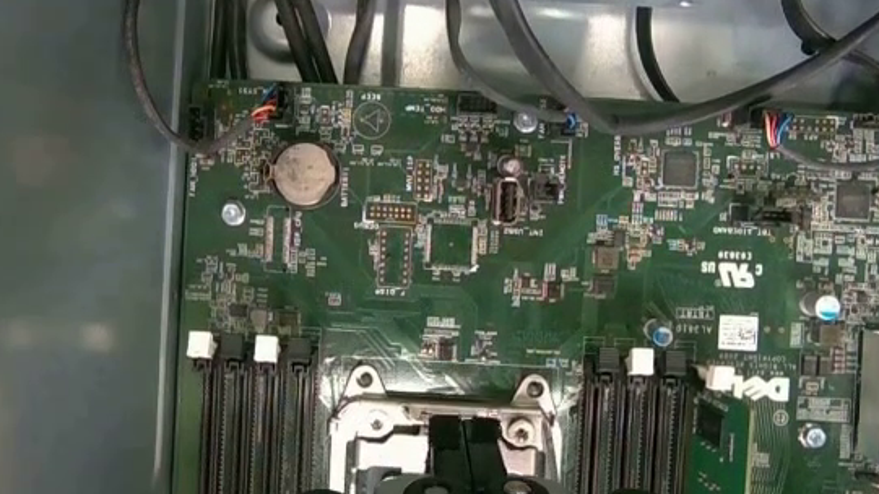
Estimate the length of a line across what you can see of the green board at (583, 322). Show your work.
Physical size ~ 22.5 cm
Opposite edges: (182, 314), (863, 329)
Apparent size = sqrt((863 - 182)**2 + (329 - 314)**2) = 681 px
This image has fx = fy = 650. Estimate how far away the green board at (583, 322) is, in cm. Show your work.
Distance from the camera = focal length * physical size / apparent size = 650 * 22.5 / 681 = 21.5 cm
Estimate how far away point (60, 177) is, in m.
0.145
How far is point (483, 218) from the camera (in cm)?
21.2
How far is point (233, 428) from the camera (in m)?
0.210
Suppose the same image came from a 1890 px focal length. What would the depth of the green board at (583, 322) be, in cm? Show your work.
Distance from the camera = focal length * physical size / apparent size = 1890 * 22.5 / 681 = 62.4 cm
